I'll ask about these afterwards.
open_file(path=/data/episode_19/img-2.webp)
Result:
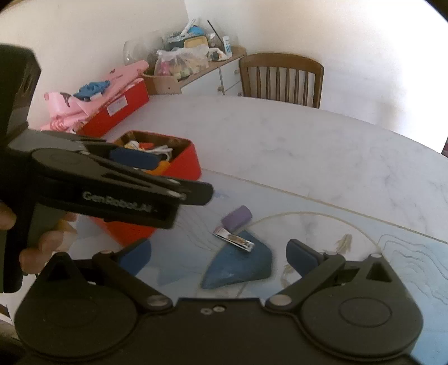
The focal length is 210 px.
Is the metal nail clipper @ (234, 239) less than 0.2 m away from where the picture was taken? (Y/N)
N
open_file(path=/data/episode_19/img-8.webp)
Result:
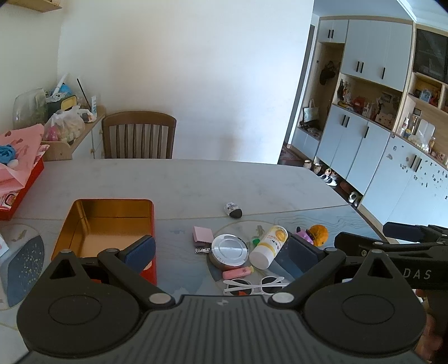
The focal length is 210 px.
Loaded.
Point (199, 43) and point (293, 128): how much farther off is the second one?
Just about 2.135 m.
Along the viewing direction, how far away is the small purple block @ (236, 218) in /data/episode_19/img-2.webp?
Looks like 0.266 m.
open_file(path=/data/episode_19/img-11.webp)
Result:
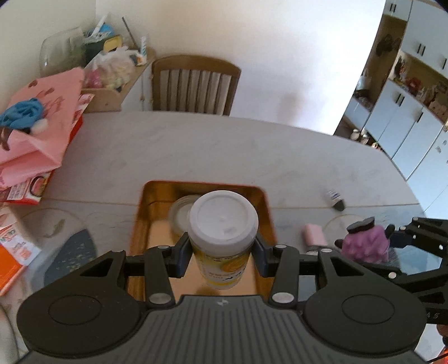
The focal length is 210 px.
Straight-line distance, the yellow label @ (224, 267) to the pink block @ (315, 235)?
0.254 m
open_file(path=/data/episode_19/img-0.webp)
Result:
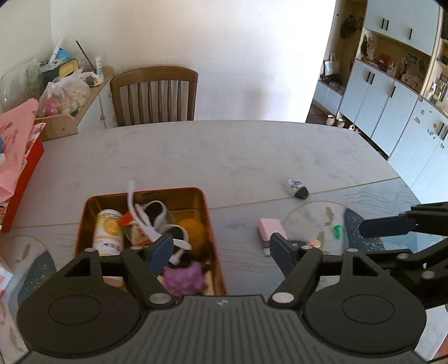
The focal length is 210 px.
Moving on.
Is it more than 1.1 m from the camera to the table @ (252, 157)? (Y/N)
N
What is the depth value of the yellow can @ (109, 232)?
The camera is 0.247 m from the yellow can @ (109, 232).
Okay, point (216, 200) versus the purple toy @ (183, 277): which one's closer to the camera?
The purple toy @ (183, 277) is in front.
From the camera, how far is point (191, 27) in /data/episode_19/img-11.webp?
It's roughly 0.818 m from the lens.
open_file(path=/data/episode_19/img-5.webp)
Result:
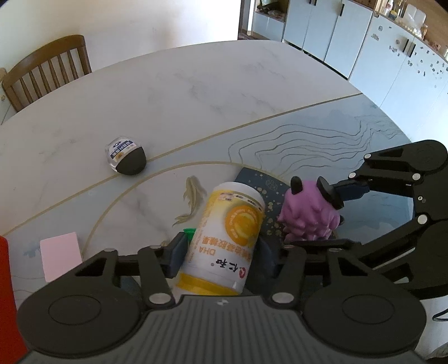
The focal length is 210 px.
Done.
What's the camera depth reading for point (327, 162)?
The depth is 0.227 m.
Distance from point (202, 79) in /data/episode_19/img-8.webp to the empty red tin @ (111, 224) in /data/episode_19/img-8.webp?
They're about 1.053 m apart.
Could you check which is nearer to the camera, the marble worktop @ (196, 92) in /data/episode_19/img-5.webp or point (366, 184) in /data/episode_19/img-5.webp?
The nearer one is point (366, 184) in /data/episode_19/img-5.webp.
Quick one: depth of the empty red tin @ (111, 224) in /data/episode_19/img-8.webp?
Roughly 0.418 m.
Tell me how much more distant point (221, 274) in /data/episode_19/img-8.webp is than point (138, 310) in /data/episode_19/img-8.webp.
By about 0.318 m.
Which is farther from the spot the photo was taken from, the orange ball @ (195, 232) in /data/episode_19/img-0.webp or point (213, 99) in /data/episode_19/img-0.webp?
Point (213, 99) in /data/episode_19/img-0.webp is more distant.
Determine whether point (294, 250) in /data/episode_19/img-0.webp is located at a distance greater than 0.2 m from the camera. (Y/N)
N
